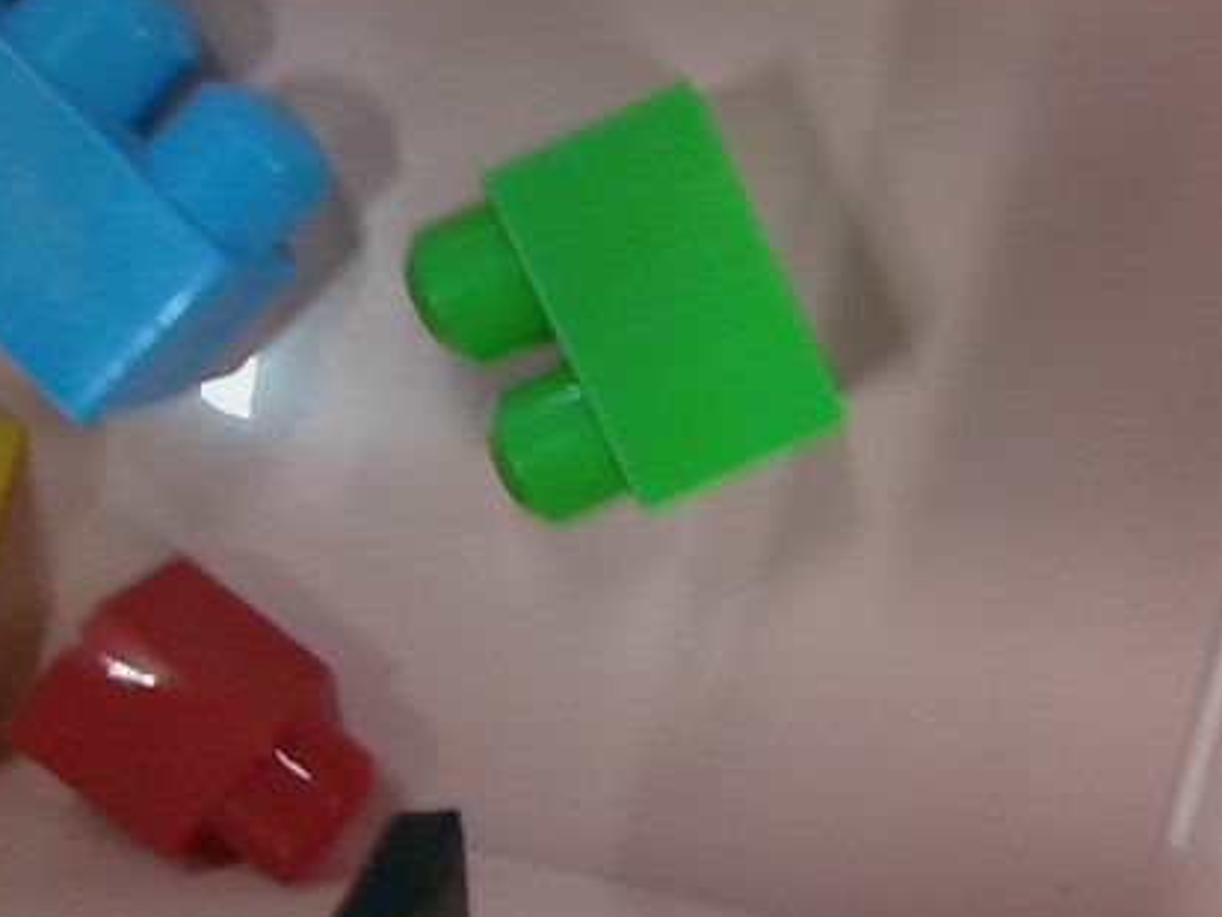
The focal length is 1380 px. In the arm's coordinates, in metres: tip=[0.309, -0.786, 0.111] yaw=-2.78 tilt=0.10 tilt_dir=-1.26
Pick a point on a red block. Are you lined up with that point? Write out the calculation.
Red block: pixel (181, 714)
Going straight down, the gripper lands at: (837, 634)
Offset right in the image ≈ -0.114 m
Offset up in the image ≈ -0.006 m
Image right, in the arm's axes = (cos(yaw), sin(yaw)) = (cos(-2.78), sin(-2.78)) = (-0.935, -0.354)
Image up, in the arm's axes = (-sin(yaw), cos(yaw)) = (0.354, -0.935)
Move = offset right · image right + offset up · image up = -0.114 · (-0.935, -0.354) + (-0.006) · (0.354, -0.935) = (0.104, 0.046) m
New position = tip + move = (0.309, -0.786) + (0.104, 0.046) = (0.413, -0.740) m
Distance to move = √(0.104² + 0.046²) = 0.114 m
Lined up (within 0.02 m)? 0.114 ≥ 0.02, so no
